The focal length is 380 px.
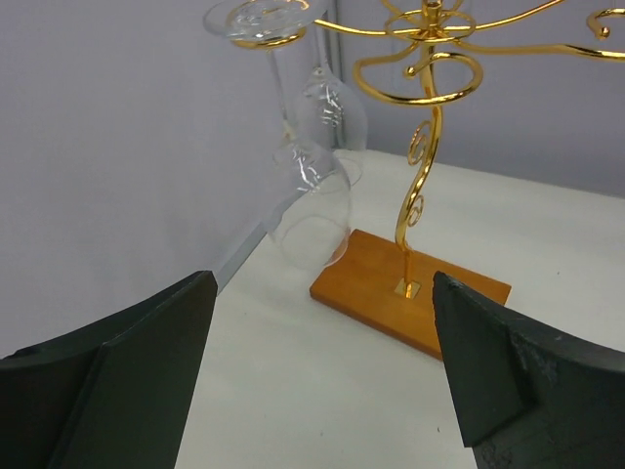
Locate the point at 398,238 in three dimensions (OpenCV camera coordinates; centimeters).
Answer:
(7.8, 0.4, 36.7)

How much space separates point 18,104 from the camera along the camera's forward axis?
0.287 meters

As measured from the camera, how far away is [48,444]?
65 mm

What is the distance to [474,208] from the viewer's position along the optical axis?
1.870ft

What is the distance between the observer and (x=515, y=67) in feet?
1.860

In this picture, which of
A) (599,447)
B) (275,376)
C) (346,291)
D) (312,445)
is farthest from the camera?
(346,291)

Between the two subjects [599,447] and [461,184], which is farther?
[461,184]

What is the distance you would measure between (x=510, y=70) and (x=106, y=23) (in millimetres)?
539

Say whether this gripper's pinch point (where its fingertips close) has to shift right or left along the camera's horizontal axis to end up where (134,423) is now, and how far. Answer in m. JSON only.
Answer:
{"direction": "left", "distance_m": 0.044}

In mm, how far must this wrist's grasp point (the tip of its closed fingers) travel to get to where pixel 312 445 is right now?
291

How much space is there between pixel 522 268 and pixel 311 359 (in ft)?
0.960

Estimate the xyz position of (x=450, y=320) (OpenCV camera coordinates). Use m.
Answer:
(0.044, 0.028, 0.125)

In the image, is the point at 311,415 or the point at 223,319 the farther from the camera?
the point at 223,319

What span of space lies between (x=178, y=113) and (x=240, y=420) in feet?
1.121

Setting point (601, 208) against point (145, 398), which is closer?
point (145, 398)

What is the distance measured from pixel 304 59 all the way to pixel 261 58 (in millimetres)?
121

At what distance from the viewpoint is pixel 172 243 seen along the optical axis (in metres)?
0.471

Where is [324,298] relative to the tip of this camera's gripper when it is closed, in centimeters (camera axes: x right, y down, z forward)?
(0.8, 5.9, 32.3)

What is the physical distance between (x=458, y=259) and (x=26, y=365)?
50.5cm

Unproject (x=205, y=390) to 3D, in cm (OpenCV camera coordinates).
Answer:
(-12.5, 17.3, 42.4)

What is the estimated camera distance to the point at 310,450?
36.9 centimetres

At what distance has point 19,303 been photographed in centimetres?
32.5

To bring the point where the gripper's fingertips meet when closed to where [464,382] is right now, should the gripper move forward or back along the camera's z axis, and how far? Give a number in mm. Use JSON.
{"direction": "back", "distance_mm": 37}

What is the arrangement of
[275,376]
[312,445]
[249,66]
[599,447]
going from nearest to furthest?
1. [599,447]
2. [312,445]
3. [275,376]
4. [249,66]

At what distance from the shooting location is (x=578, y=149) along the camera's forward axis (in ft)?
1.956

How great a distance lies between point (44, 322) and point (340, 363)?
0.970 feet

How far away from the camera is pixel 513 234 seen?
1.731 feet
